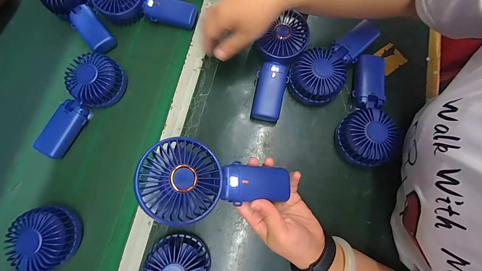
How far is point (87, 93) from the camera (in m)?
0.38
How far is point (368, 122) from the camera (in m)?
0.36
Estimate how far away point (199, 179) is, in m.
0.25
